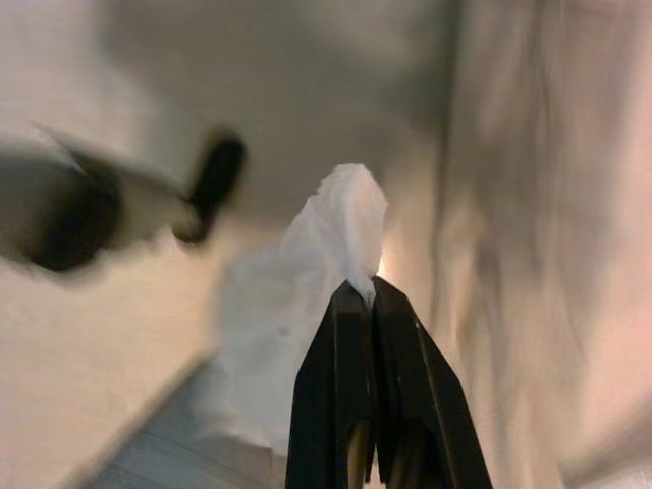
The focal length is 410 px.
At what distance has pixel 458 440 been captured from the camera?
65mm

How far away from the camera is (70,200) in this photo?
0.29 m

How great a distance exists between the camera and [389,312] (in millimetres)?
85

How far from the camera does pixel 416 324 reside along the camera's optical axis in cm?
8.3

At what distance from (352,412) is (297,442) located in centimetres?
1.0

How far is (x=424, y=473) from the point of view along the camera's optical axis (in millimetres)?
66

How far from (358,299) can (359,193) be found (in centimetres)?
3.5

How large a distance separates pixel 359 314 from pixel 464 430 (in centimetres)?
2.8

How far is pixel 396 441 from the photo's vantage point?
2.75 inches

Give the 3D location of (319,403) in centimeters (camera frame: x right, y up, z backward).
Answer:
(-0.1, -2.7, -6.8)

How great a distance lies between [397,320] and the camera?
0.08m

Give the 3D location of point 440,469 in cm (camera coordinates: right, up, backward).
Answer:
(1.7, -3.5, -6.2)

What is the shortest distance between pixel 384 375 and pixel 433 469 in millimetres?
17

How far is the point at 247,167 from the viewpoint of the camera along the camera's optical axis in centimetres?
67.4

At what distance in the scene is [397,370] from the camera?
71mm

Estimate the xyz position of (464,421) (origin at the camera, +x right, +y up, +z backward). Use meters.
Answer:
(0.023, -0.030, -0.068)

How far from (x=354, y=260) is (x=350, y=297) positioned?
15 millimetres
